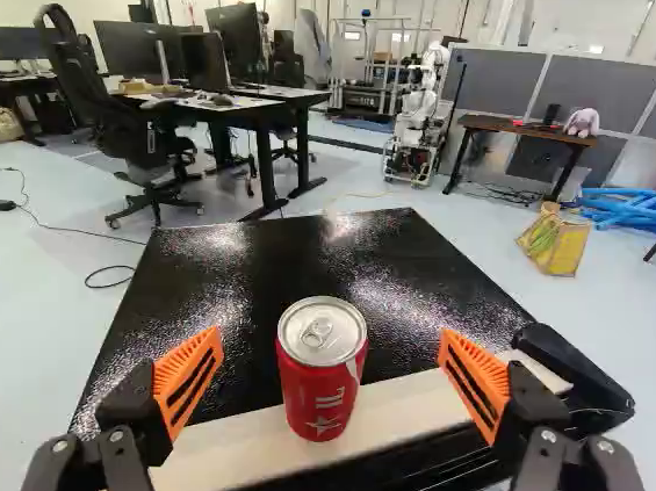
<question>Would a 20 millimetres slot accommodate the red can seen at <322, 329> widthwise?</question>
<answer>no</answer>
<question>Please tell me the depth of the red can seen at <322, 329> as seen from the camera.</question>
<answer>about 170 millimetres</answer>
